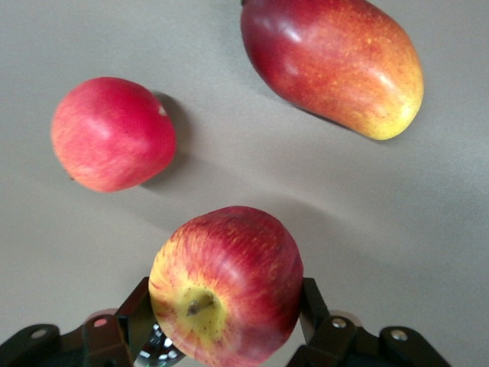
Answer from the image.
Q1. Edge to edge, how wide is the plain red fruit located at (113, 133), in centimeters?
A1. Around 7.4cm across.

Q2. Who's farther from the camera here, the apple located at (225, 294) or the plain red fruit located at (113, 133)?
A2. My answer is the plain red fruit.

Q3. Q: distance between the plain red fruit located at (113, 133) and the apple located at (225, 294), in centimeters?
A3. Around 11.9cm, point to point.

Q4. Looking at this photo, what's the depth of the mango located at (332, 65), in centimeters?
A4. It's 15.5cm away.

